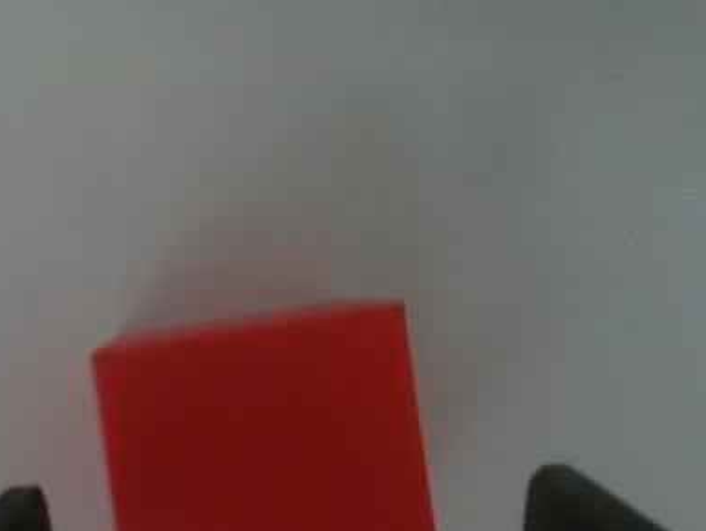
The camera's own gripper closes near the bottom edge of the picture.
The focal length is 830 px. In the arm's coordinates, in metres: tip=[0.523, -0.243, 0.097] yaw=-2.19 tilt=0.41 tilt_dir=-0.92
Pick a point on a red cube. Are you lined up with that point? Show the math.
Red cube: at (271, 475)
Going straight down, the gripper lands at: (287, 500)
Gap right in the picture ≈ -0.003 m
Gap up in the picture ≈ 0.004 m
Picture right, in the arm's axes = (cos(yaw), sin(yaw)) = (cos(-2.19), sin(-2.19)) = (-0.580, -0.814)
Picture up, in the arm's axes = (-sin(yaw), cos(yaw)) = (0.814, -0.580)
Move = gap right × picture right + gap up × picture up = -0.003 × (-0.580, -0.814) + 0.004 × (0.814, -0.580) = (0.005, 0.000) m
Goal = tip + move = (0.523, -0.243) + (0.005, 0.000) = (0.528, -0.243) m
Distance to move = √(0.005² + 0.000²) = 0.005 m
Lined up (within 0.02 m)? 0.005 < 0.02, so yes
